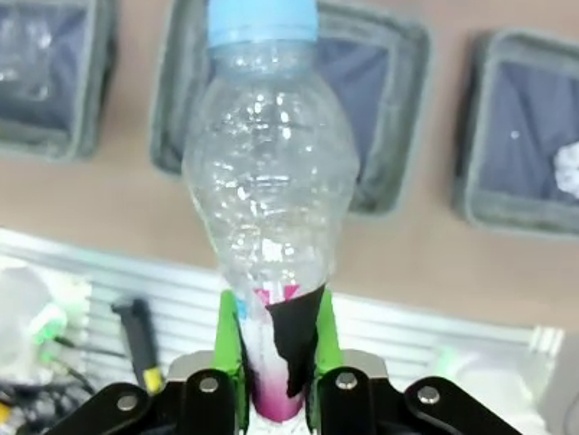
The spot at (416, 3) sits 58.7 cm from the camera.
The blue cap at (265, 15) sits 13.0 cm from the camera.
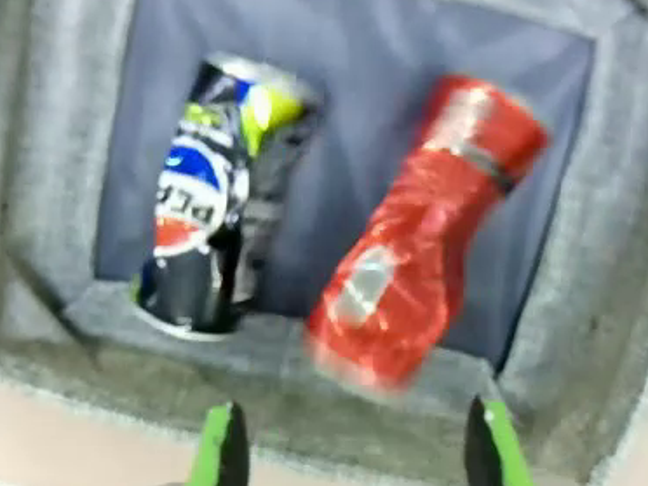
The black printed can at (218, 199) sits 24.1 cm from the camera.
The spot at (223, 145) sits 23.6 cm from the camera.
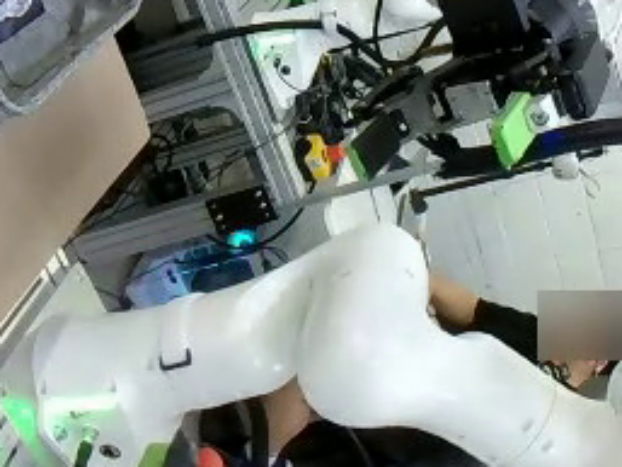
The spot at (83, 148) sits 79.7 cm from the camera.
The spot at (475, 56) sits 52.4 cm from the camera.
